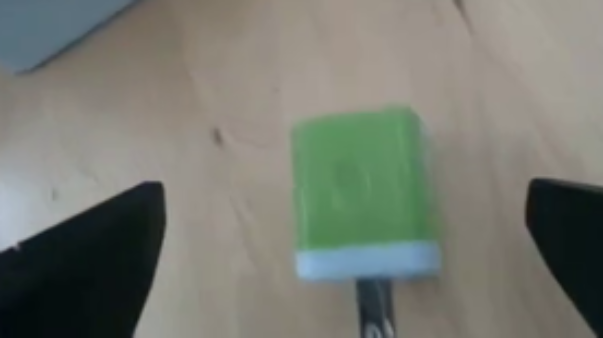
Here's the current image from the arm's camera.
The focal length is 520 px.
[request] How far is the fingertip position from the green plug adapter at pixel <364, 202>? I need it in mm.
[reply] 6 millimeters
